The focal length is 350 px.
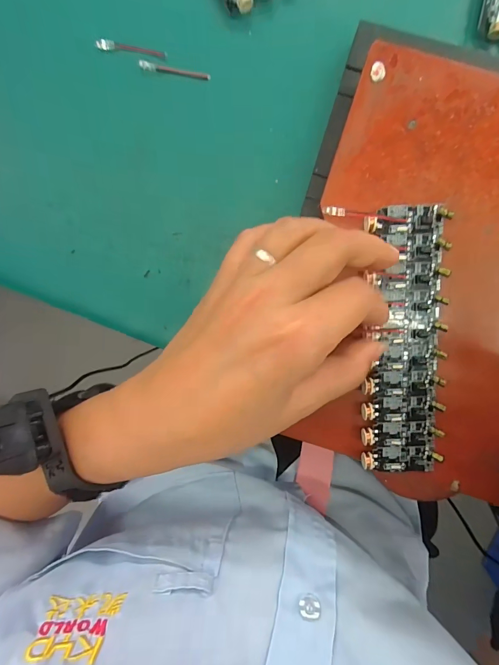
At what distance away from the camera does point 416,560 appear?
351 millimetres

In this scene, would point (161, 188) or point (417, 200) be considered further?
point (161, 188)

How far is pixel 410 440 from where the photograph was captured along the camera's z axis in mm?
214

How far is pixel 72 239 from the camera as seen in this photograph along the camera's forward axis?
0.260 m

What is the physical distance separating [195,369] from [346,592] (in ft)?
0.517

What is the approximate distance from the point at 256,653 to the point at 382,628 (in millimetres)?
69

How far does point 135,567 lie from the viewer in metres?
0.189

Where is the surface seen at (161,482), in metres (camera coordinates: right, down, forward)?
(-0.080, 0.137, 0.318)

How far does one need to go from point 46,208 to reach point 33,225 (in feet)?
0.053

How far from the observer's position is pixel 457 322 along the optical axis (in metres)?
0.208

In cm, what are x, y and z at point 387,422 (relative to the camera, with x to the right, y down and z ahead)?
(8.4, 5.5, 21.3)

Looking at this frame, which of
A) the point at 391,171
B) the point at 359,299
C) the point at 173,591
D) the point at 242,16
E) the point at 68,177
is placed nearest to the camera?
the point at 359,299

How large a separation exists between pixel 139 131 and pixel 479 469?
316 mm

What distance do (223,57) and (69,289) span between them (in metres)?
0.193

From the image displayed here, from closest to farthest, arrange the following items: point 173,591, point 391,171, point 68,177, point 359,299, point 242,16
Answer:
point 359,299, point 173,591, point 391,171, point 242,16, point 68,177

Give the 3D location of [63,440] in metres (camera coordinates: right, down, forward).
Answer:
(-0.100, 0.058, 0.188)

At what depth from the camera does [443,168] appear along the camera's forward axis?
19.5 centimetres

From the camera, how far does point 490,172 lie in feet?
0.633

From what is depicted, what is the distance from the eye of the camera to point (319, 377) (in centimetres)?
16.7

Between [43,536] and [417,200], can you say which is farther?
[43,536]

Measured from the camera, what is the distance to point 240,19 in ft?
0.749

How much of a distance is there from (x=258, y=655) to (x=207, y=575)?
0.042 m

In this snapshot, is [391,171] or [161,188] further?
[161,188]
